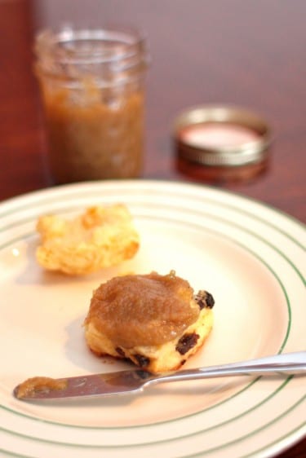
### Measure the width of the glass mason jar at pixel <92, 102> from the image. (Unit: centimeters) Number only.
6.3

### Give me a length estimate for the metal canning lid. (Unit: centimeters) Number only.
6.6

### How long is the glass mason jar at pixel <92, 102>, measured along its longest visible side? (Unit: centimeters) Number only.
9.5

